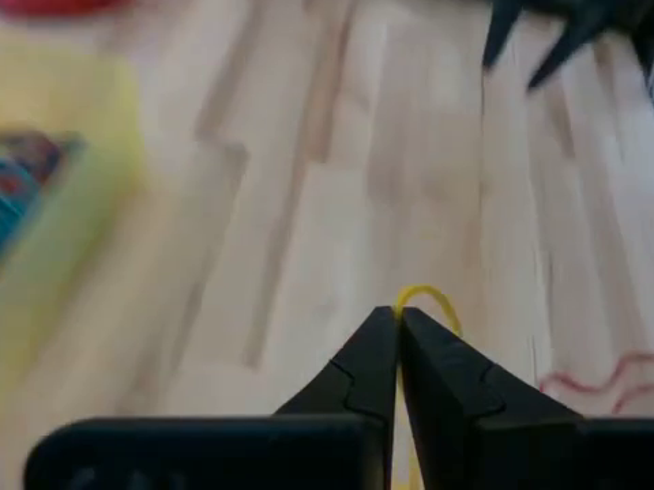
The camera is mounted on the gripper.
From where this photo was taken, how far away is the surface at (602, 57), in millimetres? 446 millimetres.
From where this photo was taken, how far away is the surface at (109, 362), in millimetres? 241 millimetres.
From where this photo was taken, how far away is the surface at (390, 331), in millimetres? 89 millimetres.
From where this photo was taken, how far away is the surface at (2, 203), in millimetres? 251 millimetres.
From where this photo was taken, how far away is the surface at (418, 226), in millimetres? 309 millimetres.
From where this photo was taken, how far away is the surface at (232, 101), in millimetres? 349 millimetres.
